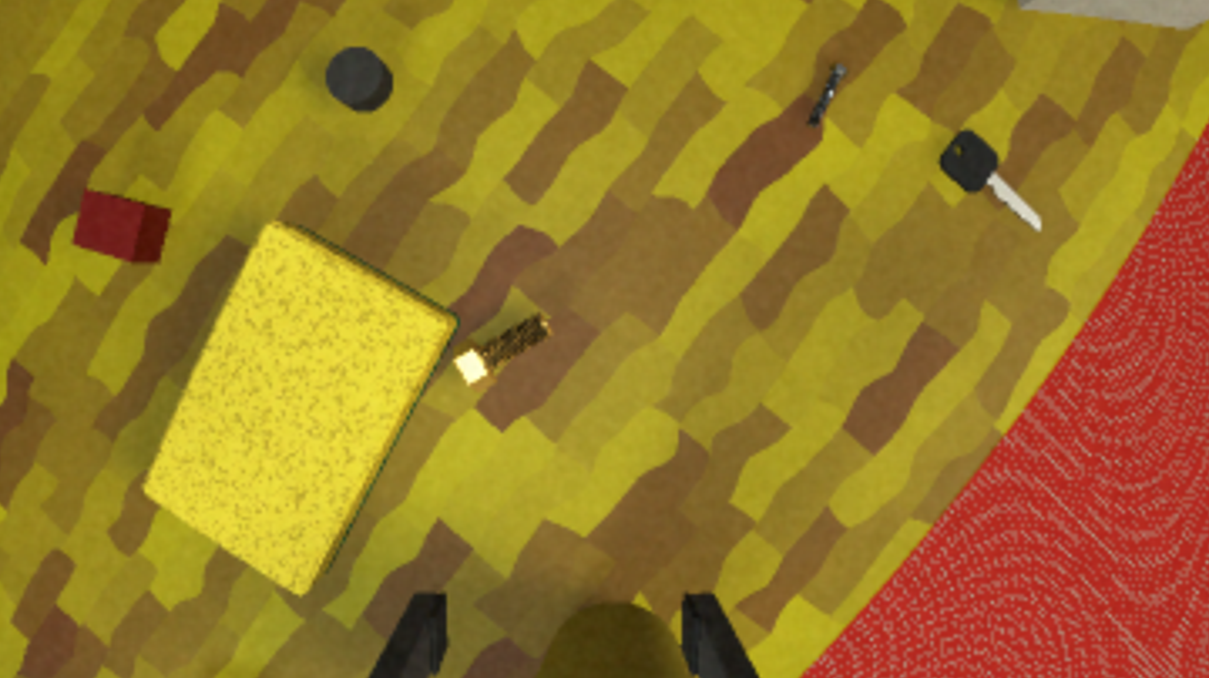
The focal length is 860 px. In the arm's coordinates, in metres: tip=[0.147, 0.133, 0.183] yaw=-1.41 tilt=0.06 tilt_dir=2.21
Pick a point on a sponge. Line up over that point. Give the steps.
Sponge: at (297, 404)
Going straight down, the gripper lands at: (584, 475)
Offset right in the picture ≈ -0.094 m
Offset up in the picture ≈ 0.027 m
Picture right, in the arm's axes = (cos(yaw), sin(yaw)) = (cos(-1.41), sin(-1.41)) = (0.160, -0.987)
Picture up, in the arm's axes = (-sin(yaw), cos(yaw)) = (0.987, 0.160)
Move = offset right × picture right + offset up × picture up = -0.094 × (0.160, -0.987) + 0.027 × (0.987, 0.160) = (0.012, 0.097) m
Goal = tip + move = (0.147, 0.133) + (0.012, 0.097) = (0.159, 0.230) m
Length of the move = √(0.012² + 0.097²) = 0.098 m
Lined up already (within 0.02 m)? 0.098 ≥ 0.02, so no
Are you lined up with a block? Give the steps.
Block: at (122, 226)
Going straight down, the gripper lands at: (584, 475)
Offset right in the picture ≈ -0.166 m
Offset up in the picture ≈ 0.089 m
Picture right, in the arm's axes = (cos(yaw), sin(yaw)) = (cos(-1.41), sin(-1.41)) = (0.160, -0.987)
Picture up, in the arm's axes = (-sin(yaw), cos(yaw)) = (0.987, 0.160)
Move = offset right × picture right + offset up × picture up = -0.166 × (0.160, -0.987) + 0.089 × (0.987, 0.160) = (0.061, 0.178) m
Goal = tip + move = (0.147, 0.133) + (0.061, 0.178) = (0.208, 0.311) m
Length of the move = √(0.061² + 0.178²) = 0.188 m
Lined up (within 0.02 m)? 0.188 ≥ 0.02, so no
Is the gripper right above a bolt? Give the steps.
Bolt: at (498, 350)
Going straight down, the gripper lands at: (584, 475)
Offset right in the picture ≈ -0.028 m
Offset up in the picture ≈ 0.044 m
Picture right, in the arm's axes = (cos(yaw), sin(yaw)) = (cos(-1.41), sin(-1.41)) = (0.160, -0.987)
Picture up, in the arm's axes = (-sin(yaw), cos(yaw)) = (0.987, 0.160)
Move = offset right × picture right + offset up × picture up = -0.028 × (0.160, -0.987) + 0.044 × (0.987, 0.160) = (0.039, 0.035) m
Goal = tip + move = (0.147, 0.133) + (0.039, 0.035) = (0.186, 0.168) m
Length of the move = √(0.039² + 0.035²) = 0.052 m
Lined up (within 0.02 m)? 0.052 ≥ 0.02, so no
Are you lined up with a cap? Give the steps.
Cap: at (361, 78)
Going straight down, the gripper lands at: (584, 475)
Offset right in the picture ≈ -0.076 m
Offset up in the picture ≈ 0.138 m
Picture right, in the arm's axes = (cos(yaw), sin(yaw)) = (cos(-1.41), sin(-1.41)) = (0.160, -0.987)
Picture up, in the arm's axes = (-sin(yaw), cos(yaw)) = (0.987, 0.160)
Move = offset right × picture right + offset up × picture up = -0.076 × (0.160, -0.987) + 0.138 × (0.987, 0.160) = (0.124, 0.097) m
Goal = tip + move = (0.147, 0.133) + (0.124, 0.097) = (0.271, 0.230) m
Length of the move = √(0.124² + 0.097²) = 0.157 m
Lined up (within 0.02 m)? 0.157 ≥ 0.02, so no
